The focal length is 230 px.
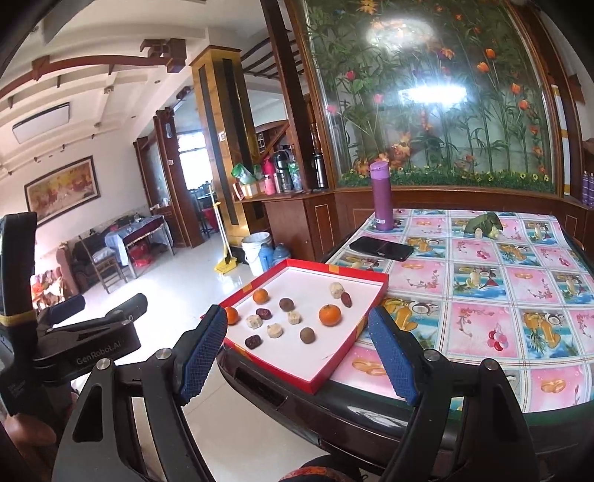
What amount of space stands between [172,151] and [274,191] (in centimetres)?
249.1

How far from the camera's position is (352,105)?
1.406 m

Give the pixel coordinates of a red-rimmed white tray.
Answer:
(351, 321)

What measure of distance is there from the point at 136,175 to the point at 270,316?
5.461 meters

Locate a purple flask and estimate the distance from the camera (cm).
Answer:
(382, 196), 67.7 cm

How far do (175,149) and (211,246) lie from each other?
1.805 meters

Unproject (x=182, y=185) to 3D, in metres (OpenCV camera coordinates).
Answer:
(-1.927, -1.065, 3.480)

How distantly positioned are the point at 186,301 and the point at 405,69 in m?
2.716

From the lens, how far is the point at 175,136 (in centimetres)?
320.1

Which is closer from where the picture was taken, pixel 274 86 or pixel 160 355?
pixel 160 355

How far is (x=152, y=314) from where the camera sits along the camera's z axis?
1.911 m

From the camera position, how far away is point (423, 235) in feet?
2.045

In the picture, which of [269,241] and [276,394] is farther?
[269,241]

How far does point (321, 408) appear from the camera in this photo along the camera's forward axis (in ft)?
0.752

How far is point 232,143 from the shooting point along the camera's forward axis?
2.101 metres

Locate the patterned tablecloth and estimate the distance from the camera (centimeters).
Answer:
[482, 296], 31.7 centimeters

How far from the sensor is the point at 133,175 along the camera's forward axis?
4036 millimetres

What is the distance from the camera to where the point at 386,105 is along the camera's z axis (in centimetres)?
126.1

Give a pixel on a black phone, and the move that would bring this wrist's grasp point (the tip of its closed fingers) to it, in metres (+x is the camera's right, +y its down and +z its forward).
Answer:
(381, 247), offset (0.229, -0.037, 0.452)

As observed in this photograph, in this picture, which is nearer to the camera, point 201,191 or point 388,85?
point 388,85

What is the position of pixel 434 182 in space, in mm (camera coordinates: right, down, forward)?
(945, -440, 1303)
